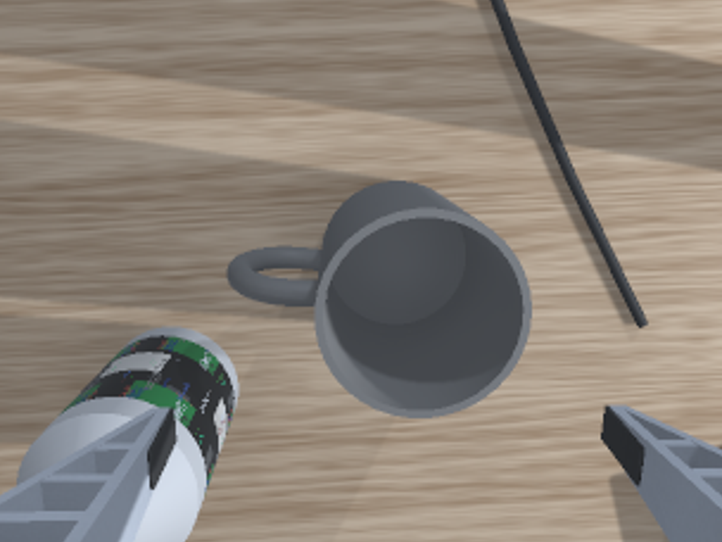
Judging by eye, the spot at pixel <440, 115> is 0.32 metres from the camera.
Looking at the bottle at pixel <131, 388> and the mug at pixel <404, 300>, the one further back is the mug.
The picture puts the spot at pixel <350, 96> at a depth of 0.32 metres.
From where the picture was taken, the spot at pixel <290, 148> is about 0.32 metres away.
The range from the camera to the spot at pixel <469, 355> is 0.26 metres.
